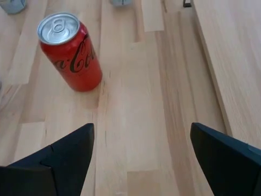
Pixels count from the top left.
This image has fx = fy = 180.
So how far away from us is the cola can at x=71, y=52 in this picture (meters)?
0.220 meters.

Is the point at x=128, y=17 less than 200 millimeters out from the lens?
No.

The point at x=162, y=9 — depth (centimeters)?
39.4 centimeters.

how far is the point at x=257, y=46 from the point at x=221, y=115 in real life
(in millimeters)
123 millimeters.

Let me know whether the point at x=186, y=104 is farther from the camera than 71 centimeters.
No.

